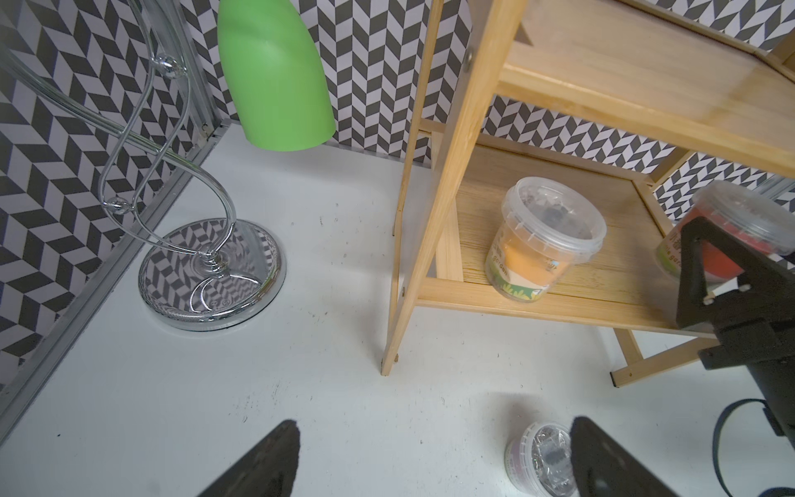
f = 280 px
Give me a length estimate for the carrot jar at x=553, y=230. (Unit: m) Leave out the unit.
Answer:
0.088
